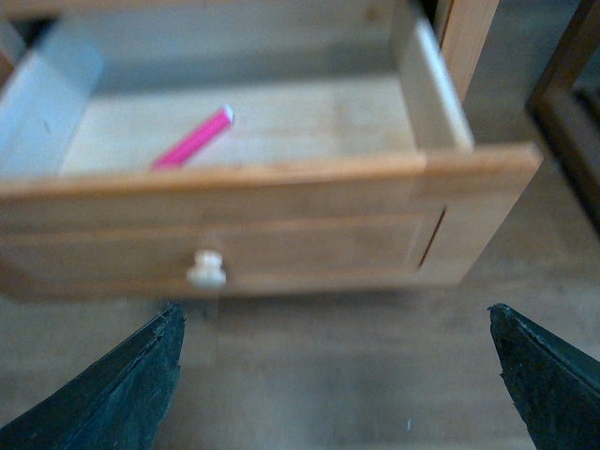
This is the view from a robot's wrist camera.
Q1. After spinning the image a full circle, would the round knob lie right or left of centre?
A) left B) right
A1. A

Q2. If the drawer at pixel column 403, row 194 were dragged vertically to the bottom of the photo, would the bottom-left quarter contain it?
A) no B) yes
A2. A

